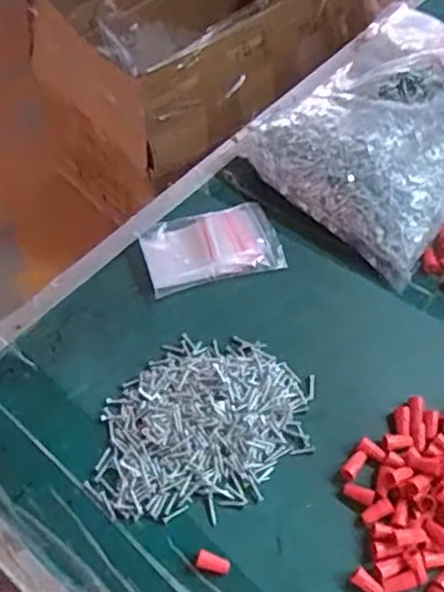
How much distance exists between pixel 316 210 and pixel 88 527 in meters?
0.334

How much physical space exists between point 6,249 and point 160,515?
123.0 cm

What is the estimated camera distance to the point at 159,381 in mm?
526

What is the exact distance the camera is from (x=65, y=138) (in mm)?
1515

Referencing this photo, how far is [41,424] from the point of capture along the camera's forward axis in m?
0.515

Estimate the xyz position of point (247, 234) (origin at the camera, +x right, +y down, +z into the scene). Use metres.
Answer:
(0.023, -0.054, 0.606)

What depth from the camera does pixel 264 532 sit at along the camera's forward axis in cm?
47.7

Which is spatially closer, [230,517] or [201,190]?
[230,517]

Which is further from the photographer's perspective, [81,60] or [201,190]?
[81,60]

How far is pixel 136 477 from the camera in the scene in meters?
0.490

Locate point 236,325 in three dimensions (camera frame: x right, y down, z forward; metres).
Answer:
(0.013, 0.025, 0.564)

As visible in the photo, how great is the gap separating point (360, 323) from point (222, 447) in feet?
0.531

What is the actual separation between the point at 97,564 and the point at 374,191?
1.230 feet

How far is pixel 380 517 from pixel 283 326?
0.170m

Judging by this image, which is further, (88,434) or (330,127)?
(330,127)

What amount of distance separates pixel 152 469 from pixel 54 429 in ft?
0.269

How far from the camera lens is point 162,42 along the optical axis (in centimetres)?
149.0

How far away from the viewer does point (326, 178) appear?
1.999ft

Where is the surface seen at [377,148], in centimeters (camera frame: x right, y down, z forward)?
(13.8, -13.0, 60.8)

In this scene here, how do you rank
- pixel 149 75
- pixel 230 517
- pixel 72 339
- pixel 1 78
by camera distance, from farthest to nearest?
pixel 1 78 > pixel 149 75 > pixel 72 339 > pixel 230 517

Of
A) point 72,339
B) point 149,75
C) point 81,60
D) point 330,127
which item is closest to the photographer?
point 72,339

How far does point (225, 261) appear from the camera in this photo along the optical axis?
59.4 cm

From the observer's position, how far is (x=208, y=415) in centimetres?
50.9
